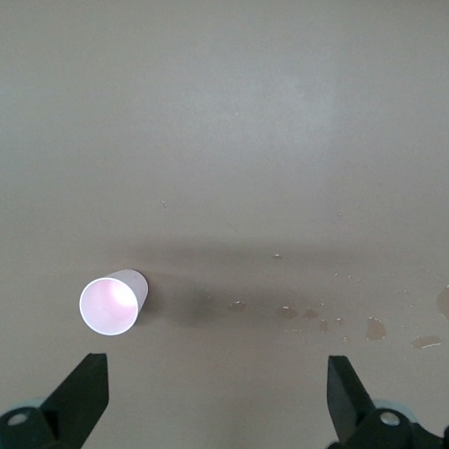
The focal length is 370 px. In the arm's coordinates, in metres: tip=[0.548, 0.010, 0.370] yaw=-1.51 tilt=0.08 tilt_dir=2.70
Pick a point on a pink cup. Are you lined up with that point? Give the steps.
Pink cup: at (109, 305)
Going straight down, the gripper lands at: (247, 223)
Offset right in the picture ≈ -0.196 m
Offset up in the picture ≈ -0.110 m
Picture right, in the arm's axes = (cos(yaw), sin(yaw)) = (cos(-1.51), sin(-1.51)) = (0.061, -0.998)
Picture up, in the arm's axes = (-sin(yaw), cos(yaw)) = (0.998, 0.061)
Move = offset right × picture right + offset up × picture up = -0.196 × (0.061, -0.998) + (-0.110) × (0.998, 0.061) = (-0.122, 0.189) m
Target = tip + move = (0.548, 0.010) + (-0.122, 0.189) = (0.426, 0.199) m
Distance to move = √((-0.122)² + 0.189²) = 0.225 m
Lined up (within 0.02 m)? 0.225 ≥ 0.02, so no
